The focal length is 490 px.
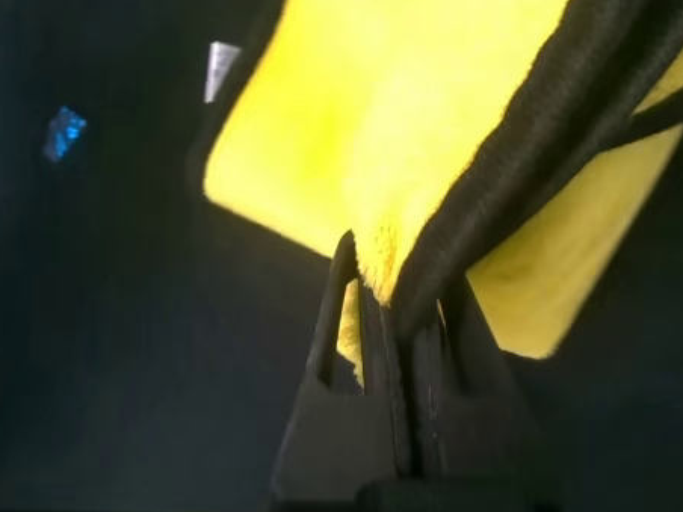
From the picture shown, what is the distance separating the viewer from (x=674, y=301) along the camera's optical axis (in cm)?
16.3

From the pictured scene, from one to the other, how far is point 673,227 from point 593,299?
35 millimetres

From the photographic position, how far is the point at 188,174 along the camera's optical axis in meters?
0.216

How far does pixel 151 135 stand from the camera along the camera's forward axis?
221 millimetres

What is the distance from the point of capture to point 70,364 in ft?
0.778

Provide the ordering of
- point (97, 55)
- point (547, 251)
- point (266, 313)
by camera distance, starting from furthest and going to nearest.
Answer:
point (97, 55) > point (266, 313) > point (547, 251)

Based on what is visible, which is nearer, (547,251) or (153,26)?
(547,251)

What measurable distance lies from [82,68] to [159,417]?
16.7 centimetres

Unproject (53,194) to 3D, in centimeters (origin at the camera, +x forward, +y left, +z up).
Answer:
(23.9, 13.9, 3.0)

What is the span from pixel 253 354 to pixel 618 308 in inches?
5.59

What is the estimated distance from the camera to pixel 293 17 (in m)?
0.184

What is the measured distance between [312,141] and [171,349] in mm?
115

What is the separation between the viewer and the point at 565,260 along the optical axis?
163 mm

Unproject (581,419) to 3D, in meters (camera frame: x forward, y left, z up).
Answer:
(0.171, -0.085, -0.058)

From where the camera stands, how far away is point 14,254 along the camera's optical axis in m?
0.246

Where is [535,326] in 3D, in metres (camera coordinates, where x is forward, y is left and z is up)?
(0.164, -0.066, -0.024)

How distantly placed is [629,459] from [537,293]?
0.224 feet

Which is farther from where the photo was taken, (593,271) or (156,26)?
(156,26)

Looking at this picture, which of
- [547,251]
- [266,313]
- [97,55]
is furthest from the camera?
[97,55]

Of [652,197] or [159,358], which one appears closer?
[652,197]

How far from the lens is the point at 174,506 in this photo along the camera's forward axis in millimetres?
222

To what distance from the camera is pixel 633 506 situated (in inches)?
6.57

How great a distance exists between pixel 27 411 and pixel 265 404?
0.131 metres
